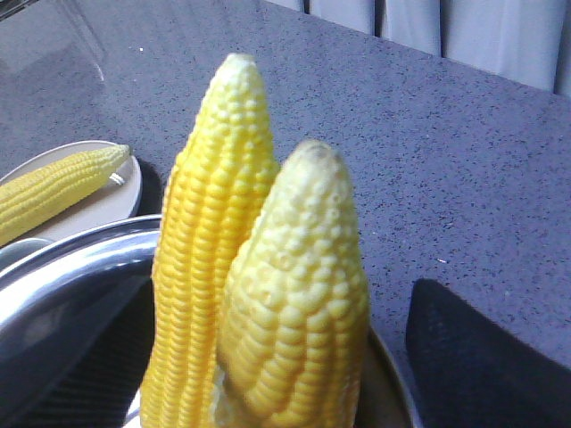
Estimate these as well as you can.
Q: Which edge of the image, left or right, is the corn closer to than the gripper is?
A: Left
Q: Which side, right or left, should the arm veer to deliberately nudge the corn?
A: Left
